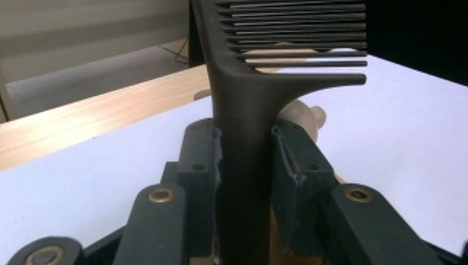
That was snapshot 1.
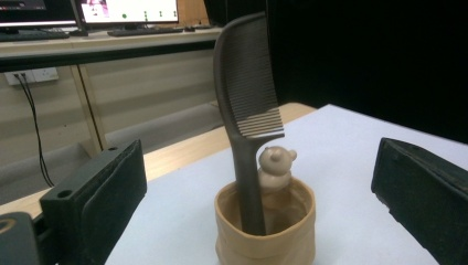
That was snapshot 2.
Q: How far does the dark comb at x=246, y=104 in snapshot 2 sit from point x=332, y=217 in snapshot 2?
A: 0.164 metres
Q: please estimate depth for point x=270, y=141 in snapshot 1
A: 0.085 metres
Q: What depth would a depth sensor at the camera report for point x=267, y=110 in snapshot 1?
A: 0.082 metres
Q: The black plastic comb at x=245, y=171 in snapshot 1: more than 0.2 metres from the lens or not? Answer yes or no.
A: No
